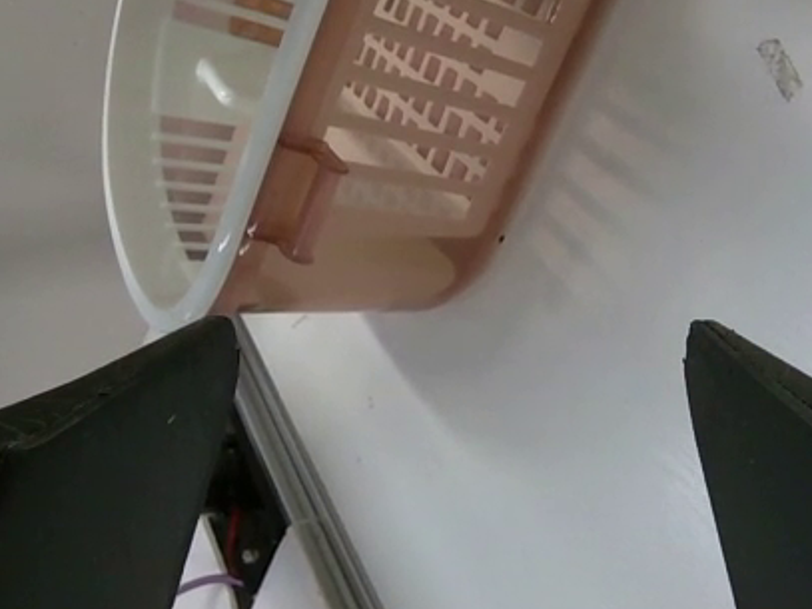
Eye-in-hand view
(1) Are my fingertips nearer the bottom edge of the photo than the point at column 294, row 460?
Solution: No.
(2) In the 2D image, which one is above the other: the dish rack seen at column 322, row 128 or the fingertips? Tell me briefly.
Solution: The dish rack seen at column 322, row 128 appears above the fingertips in the 2D image.
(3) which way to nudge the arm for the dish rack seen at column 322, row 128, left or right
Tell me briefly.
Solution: Easy: left.
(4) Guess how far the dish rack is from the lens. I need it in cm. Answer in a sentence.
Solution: Its depth is about 33 cm.
